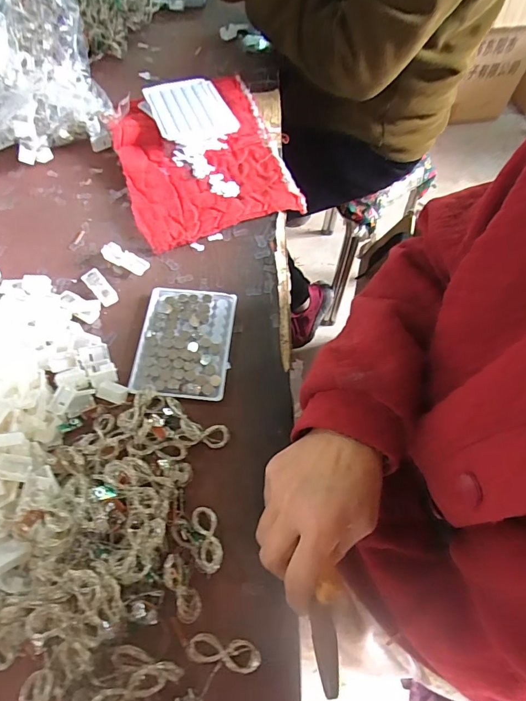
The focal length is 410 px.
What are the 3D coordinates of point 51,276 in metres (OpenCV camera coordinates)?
(-0.246, -0.086, 0.472)

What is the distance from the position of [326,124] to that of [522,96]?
5.475 feet

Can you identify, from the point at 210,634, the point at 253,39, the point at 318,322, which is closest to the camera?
the point at 210,634

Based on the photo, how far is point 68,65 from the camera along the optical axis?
0.541m

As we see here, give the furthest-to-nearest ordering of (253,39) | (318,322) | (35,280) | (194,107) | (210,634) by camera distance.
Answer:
(318,322), (253,39), (194,107), (35,280), (210,634)

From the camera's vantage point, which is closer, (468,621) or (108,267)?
(468,621)

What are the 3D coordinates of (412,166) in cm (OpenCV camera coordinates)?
(31.3, -38.6, 88.5)

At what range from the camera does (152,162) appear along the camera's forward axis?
0.561 metres

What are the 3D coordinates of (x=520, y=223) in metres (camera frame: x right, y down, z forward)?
(0.145, -0.071, 0.238)

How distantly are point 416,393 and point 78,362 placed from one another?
1.041 feet

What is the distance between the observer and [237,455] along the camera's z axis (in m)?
0.379

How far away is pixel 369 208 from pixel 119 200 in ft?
1.935

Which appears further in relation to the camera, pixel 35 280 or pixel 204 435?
pixel 35 280

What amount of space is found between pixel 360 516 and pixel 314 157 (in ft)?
2.415

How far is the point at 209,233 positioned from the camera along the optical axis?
506 mm

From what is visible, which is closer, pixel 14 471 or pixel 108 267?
pixel 14 471

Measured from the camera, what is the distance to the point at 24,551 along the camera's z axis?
1.032 feet

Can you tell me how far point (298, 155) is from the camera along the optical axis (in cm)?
82.4

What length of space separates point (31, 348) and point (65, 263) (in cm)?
13.4

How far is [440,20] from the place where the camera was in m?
0.598

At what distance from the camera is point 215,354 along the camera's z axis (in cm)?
42.3

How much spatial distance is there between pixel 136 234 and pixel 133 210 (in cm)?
3.3

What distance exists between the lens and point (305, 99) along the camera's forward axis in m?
0.711
